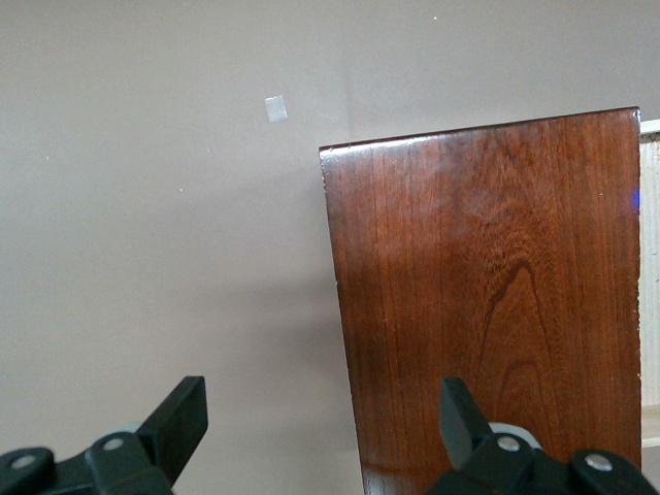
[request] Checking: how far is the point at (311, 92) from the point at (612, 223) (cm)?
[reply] about 36.5 cm
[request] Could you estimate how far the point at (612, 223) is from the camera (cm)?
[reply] about 32.7 cm
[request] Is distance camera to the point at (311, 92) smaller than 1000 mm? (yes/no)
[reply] yes
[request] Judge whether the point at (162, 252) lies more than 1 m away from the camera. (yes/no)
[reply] no
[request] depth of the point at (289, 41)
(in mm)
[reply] about 502 mm
